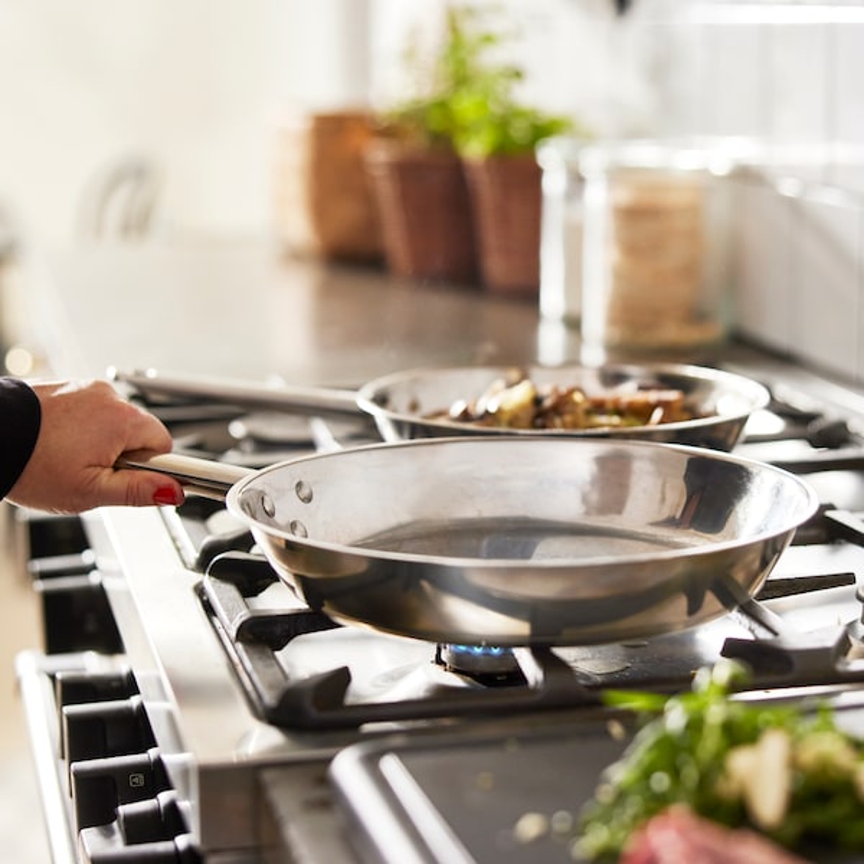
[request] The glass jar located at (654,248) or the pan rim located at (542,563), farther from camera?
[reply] the glass jar
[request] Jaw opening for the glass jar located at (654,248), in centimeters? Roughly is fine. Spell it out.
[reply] twelve centimetres
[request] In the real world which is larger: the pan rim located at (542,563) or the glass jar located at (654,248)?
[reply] the pan rim
